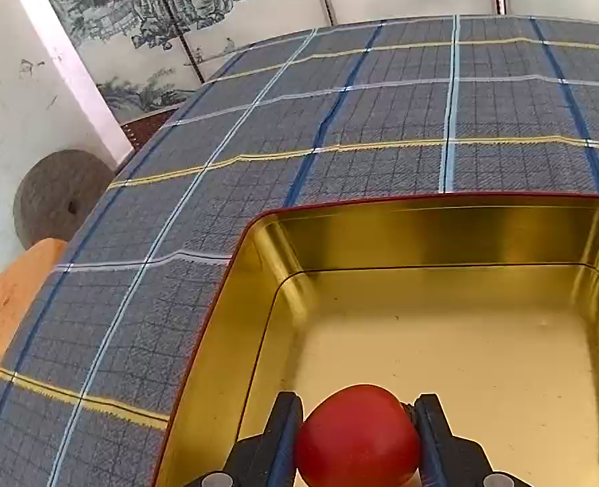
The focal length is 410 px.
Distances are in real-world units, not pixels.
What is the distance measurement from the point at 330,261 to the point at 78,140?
1631 mm

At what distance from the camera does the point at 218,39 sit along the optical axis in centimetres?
117.2

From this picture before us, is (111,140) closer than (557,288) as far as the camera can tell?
No

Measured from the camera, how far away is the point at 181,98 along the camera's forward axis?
138.9cm

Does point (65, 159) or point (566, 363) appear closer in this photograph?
point (566, 363)

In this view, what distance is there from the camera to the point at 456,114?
0.977ft

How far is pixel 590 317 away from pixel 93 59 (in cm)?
167.6

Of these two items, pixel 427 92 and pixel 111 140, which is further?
pixel 111 140

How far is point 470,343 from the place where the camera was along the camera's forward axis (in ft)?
0.55

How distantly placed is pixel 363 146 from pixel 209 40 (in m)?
1.11

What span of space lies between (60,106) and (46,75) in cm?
14.6

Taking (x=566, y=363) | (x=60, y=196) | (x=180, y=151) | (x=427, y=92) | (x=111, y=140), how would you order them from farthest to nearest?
(x=111, y=140) → (x=60, y=196) → (x=180, y=151) → (x=427, y=92) → (x=566, y=363)

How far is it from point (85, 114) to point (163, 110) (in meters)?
0.37

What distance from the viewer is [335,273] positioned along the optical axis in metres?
0.21

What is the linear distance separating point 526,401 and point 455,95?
263 millimetres

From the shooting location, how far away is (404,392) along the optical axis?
0.17 meters

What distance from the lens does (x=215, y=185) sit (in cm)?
32.8

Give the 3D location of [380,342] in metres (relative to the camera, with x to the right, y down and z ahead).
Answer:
(0.037, 0.046, 0.186)

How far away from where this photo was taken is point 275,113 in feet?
1.27

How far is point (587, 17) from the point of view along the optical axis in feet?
1.99

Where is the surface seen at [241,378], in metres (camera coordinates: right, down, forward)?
(-0.027, 0.060, 0.178)

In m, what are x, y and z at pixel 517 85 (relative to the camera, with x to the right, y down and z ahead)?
(0.184, -0.145, 0.308)

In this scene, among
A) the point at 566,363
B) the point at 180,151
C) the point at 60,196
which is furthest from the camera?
the point at 60,196
